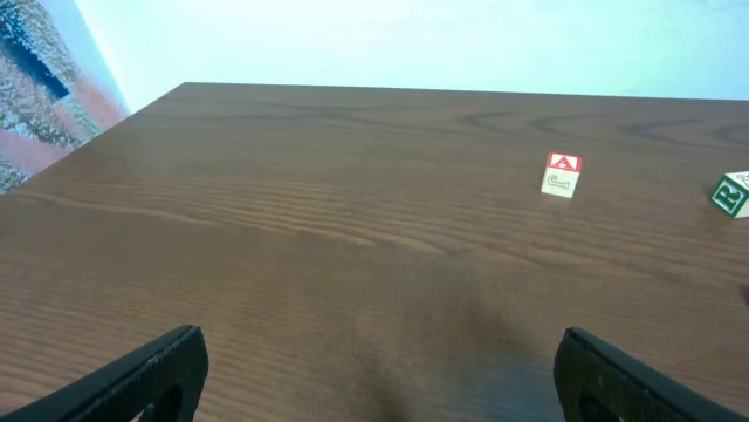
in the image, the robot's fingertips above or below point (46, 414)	above
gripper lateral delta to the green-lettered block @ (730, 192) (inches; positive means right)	+12.3
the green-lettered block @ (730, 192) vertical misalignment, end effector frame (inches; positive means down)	+2.3
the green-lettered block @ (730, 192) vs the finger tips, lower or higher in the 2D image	higher
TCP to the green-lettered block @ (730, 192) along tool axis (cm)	23.6
